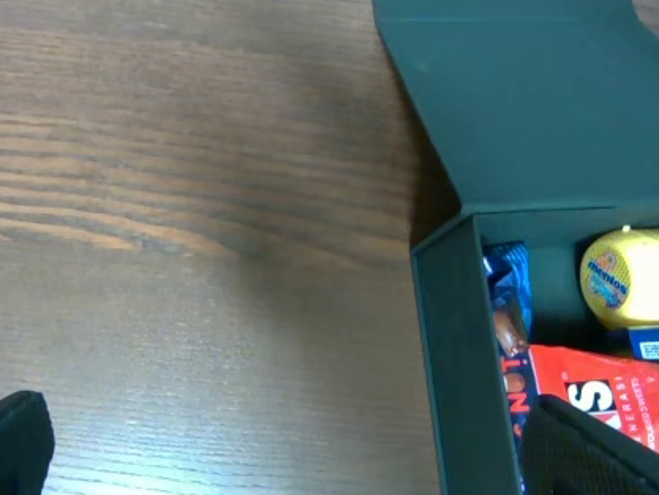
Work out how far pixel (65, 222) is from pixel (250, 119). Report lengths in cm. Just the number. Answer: 13.1
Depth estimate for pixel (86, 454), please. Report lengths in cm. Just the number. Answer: 26.7
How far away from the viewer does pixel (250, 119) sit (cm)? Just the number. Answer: 32.8
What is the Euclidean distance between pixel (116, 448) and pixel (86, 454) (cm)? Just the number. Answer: 1.6
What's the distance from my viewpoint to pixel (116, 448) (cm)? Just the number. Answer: 27.0
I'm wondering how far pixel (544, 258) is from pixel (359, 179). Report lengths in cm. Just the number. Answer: 12.6
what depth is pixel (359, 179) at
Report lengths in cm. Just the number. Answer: 33.1
